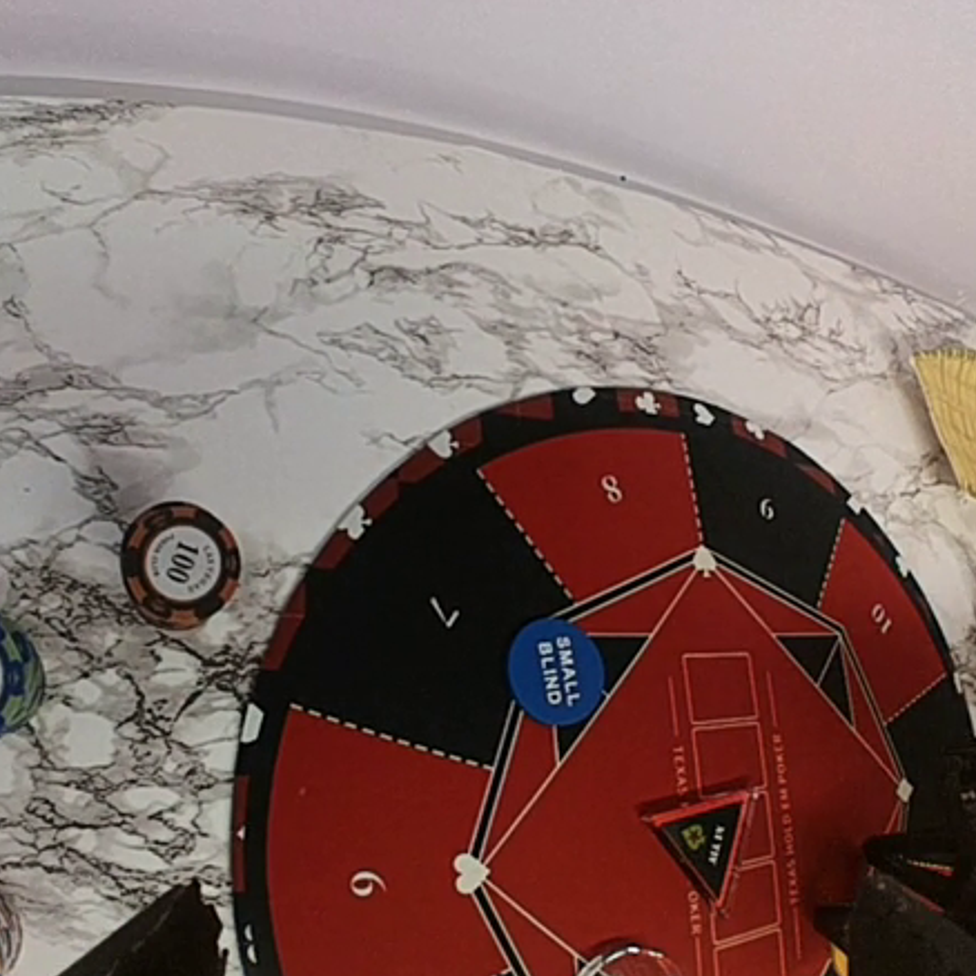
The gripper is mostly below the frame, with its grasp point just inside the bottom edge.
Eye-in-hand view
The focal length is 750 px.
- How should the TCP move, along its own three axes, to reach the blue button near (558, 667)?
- 1.3 centimeters to the right / 10.2 centimeters down / 21.8 centimeters forward
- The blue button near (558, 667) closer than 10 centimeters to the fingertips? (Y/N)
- N
